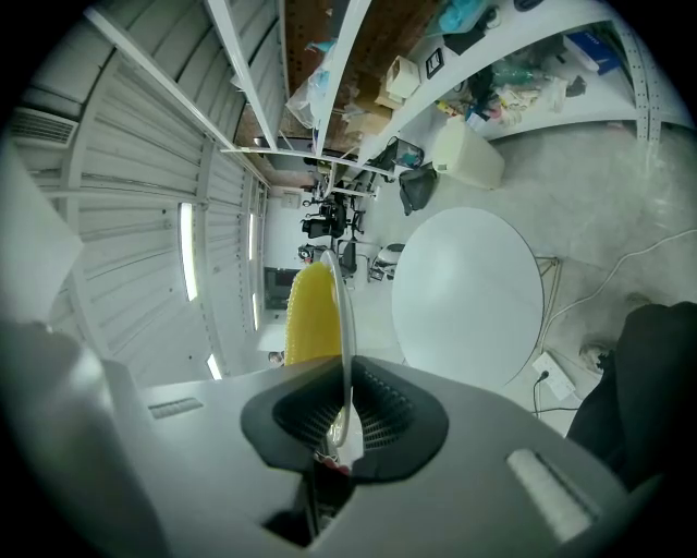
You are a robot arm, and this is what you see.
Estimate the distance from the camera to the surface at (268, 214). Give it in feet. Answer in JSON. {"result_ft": 14.4}
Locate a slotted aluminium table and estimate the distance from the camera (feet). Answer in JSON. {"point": null, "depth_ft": null}
